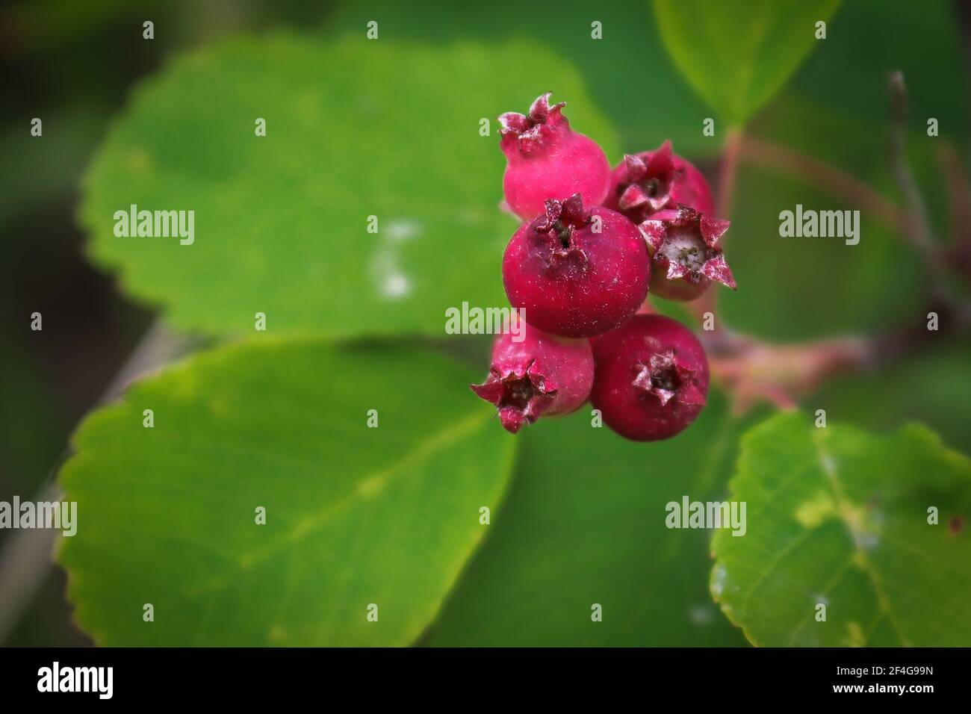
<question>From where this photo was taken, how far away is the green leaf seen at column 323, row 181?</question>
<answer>about 11.1 cm</answer>
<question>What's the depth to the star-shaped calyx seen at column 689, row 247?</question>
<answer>about 7.8 cm</answer>
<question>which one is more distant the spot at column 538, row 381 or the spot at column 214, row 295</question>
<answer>the spot at column 214, row 295</answer>
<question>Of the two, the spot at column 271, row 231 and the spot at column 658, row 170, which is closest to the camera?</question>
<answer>the spot at column 658, row 170</answer>
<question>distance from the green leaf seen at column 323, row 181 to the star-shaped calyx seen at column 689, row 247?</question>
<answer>about 4.2 cm</answer>
